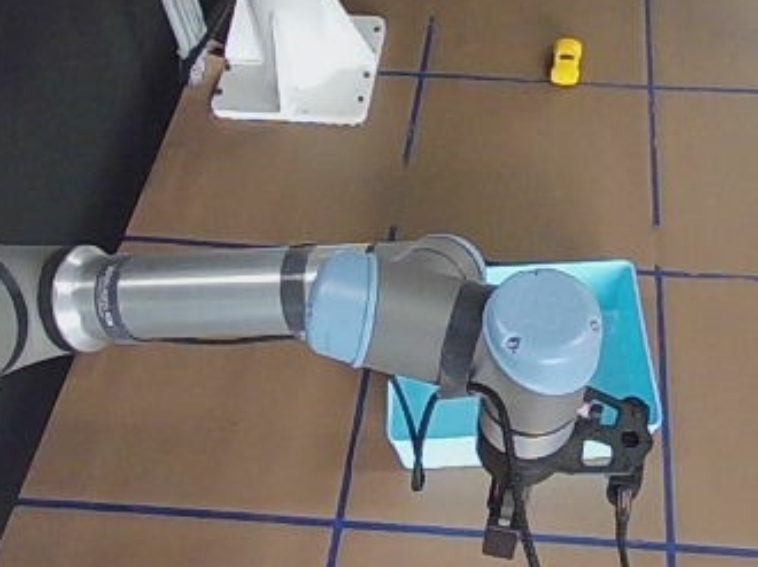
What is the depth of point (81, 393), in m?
1.121
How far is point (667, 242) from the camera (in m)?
1.268
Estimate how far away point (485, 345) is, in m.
0.541
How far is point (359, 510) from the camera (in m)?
1.032
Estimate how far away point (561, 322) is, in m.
0.523
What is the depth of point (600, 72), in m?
1.494
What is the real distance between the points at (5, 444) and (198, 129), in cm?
56.1
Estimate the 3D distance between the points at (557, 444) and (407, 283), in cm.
17.2
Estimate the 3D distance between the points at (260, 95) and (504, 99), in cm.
41.1
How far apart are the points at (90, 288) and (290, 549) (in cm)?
43.8
